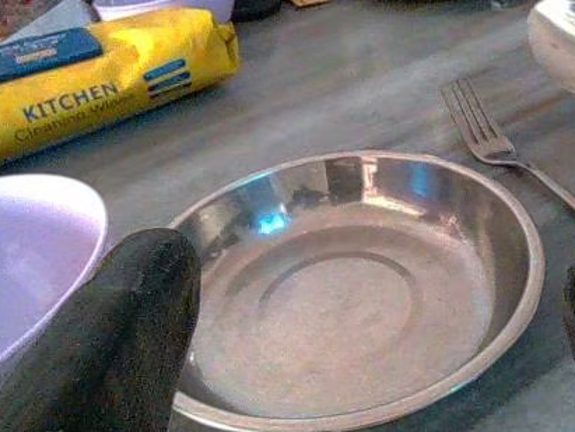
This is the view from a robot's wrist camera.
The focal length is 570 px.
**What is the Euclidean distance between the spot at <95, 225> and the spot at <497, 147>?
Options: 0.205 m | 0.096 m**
0.205 m

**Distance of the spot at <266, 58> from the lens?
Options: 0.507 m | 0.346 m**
0.507 m

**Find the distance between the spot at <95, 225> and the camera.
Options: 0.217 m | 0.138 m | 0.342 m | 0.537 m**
0.217 m

